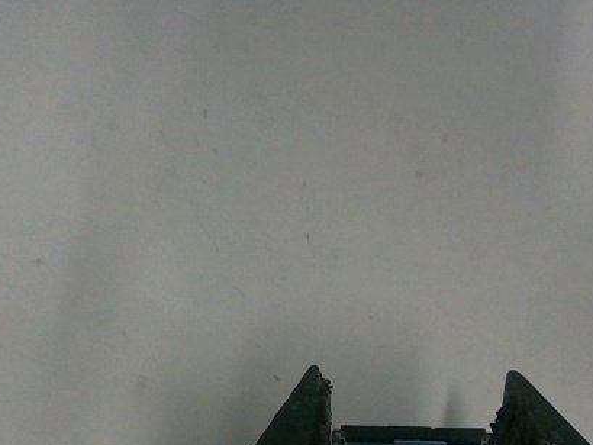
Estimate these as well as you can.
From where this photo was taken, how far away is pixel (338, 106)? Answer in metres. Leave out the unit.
0.165
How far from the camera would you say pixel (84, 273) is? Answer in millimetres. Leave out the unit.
158
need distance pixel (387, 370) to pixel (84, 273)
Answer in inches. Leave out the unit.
3.3
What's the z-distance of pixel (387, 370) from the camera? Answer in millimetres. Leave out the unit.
139
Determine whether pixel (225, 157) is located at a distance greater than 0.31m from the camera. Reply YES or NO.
NO
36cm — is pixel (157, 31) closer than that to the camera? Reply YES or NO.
YES
